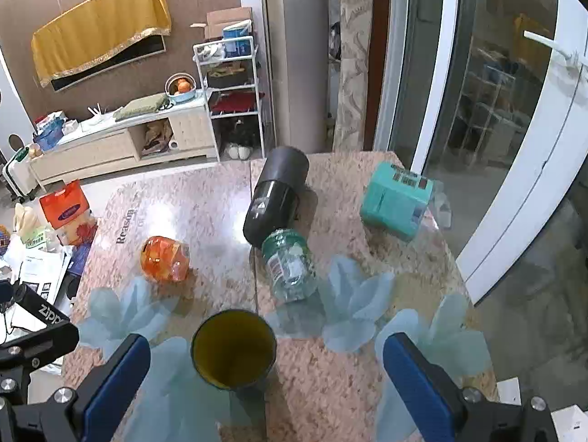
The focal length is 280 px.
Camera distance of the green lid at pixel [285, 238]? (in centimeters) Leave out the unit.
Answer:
35.6
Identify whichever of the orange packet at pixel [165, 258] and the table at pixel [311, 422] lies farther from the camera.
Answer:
orange packet
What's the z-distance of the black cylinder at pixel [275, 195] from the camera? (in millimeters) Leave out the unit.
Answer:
395
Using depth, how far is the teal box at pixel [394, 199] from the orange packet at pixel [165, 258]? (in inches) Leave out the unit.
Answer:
12.9
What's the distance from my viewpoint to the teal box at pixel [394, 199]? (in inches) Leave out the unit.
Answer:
14.1
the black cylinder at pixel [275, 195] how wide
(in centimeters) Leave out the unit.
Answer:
6.9
